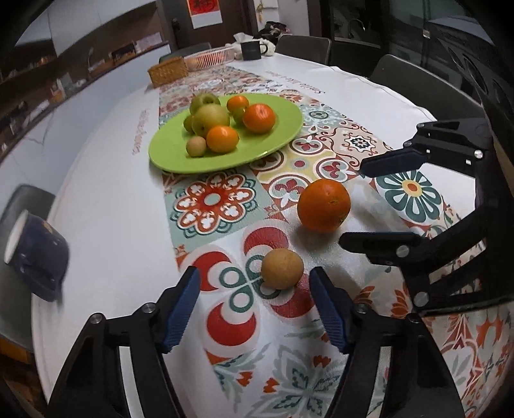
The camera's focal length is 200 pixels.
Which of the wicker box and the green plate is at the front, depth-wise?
green plate

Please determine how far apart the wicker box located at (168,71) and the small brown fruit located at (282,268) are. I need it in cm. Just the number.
86.5

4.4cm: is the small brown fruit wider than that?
no

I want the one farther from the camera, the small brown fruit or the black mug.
black mug

